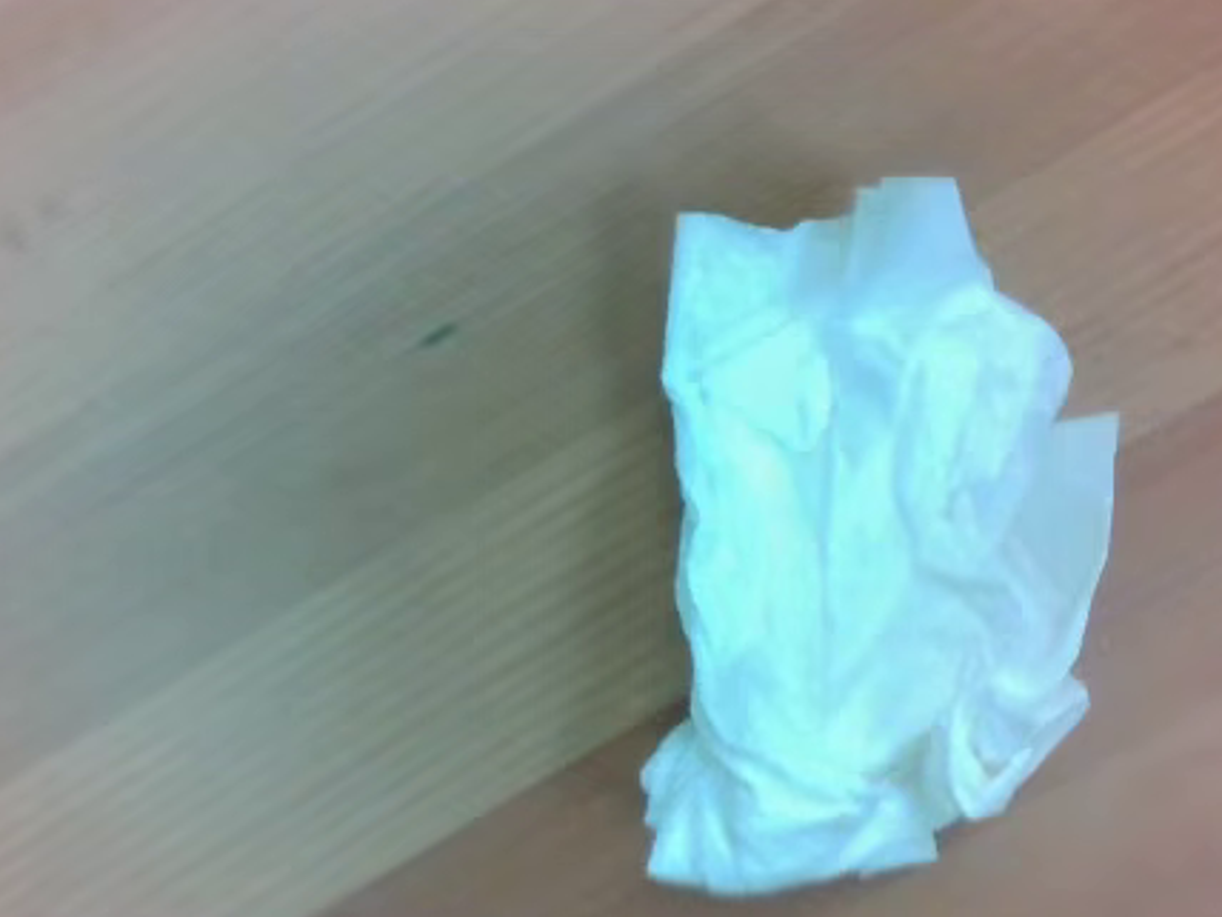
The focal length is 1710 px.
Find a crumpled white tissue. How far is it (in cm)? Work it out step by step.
Pixel: (869, 589)
Endpoints: (682, 528), (1110, 551)
Apparent size = √((1110 − 682)² + (551 − 528)²) = 429 px
Physical size ≈ 5.6 cm
Distance = focal length × physical size ÷ apparent size = 1710 × 5.6 ÷ 429 = 22.3 cm
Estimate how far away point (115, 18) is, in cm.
25.0
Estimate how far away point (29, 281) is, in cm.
24.3
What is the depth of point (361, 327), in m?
0.245
